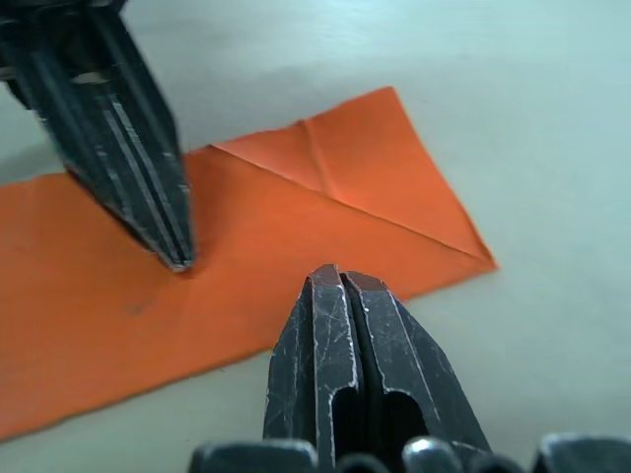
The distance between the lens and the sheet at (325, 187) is 12.4 cm.
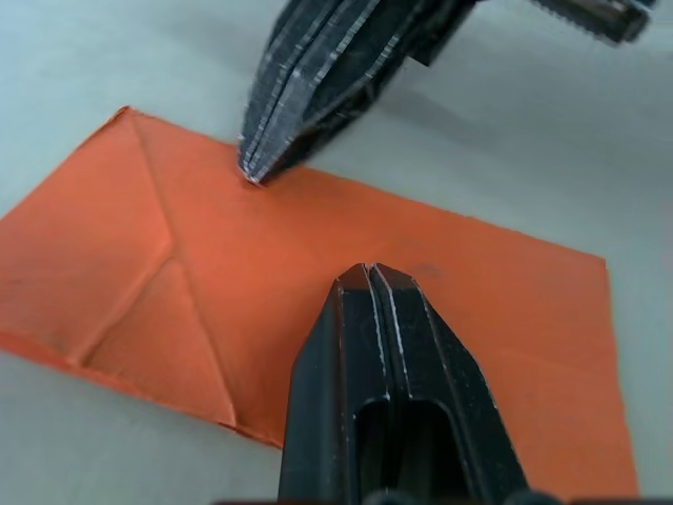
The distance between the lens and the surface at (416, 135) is 13.4 cm.
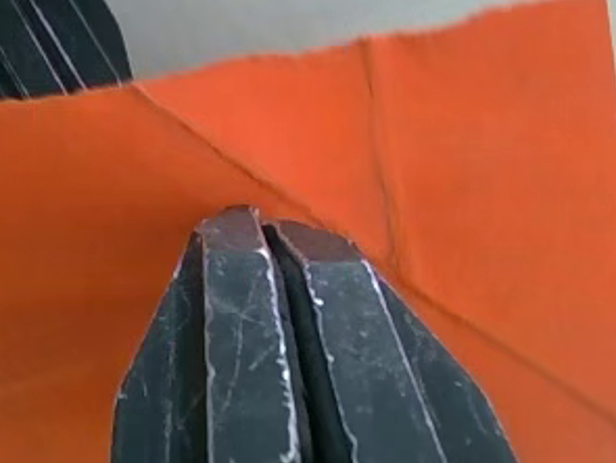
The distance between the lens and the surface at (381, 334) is 7.3 cm.
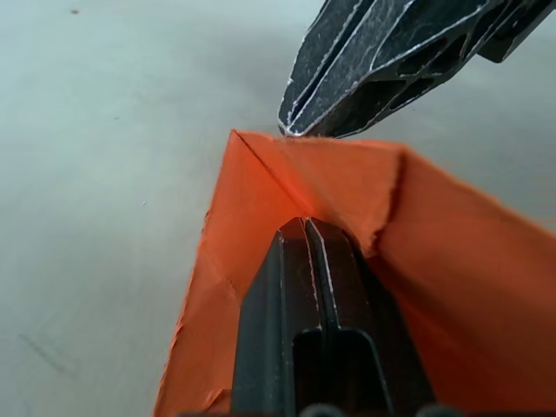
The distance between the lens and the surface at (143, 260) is 10.8 cm.
